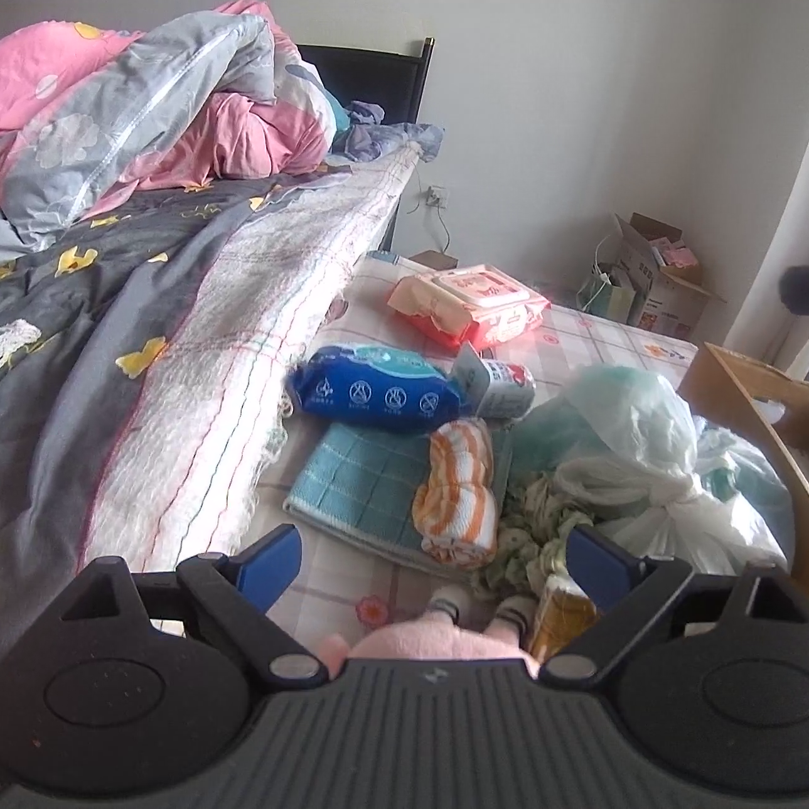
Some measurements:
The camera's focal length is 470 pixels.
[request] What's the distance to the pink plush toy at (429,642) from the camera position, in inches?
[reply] about 7 in
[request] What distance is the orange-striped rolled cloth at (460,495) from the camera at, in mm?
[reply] about 283 mm
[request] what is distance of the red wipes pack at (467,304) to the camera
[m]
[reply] about 0.50 m
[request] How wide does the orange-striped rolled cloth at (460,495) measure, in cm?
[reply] about 5 cm
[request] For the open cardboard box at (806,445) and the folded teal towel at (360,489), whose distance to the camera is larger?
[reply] the open cardboard box
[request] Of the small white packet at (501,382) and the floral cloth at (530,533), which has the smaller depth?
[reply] the floral cloth
